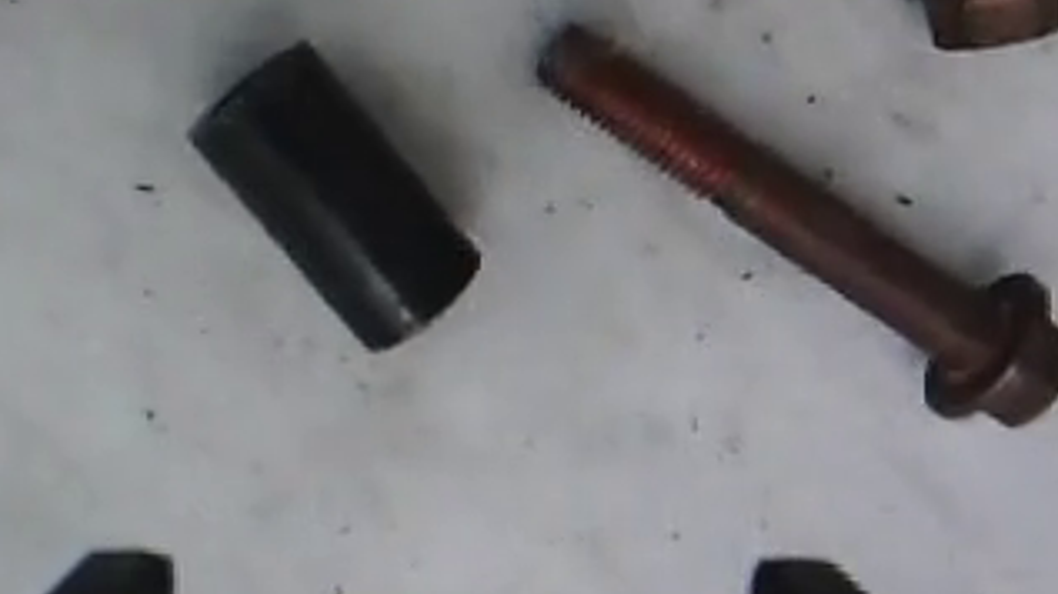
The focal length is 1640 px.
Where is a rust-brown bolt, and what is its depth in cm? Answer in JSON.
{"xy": [812, 225], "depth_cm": 19.6}
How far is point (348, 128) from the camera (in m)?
0.185
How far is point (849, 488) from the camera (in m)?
0.214
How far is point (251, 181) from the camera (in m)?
0.183
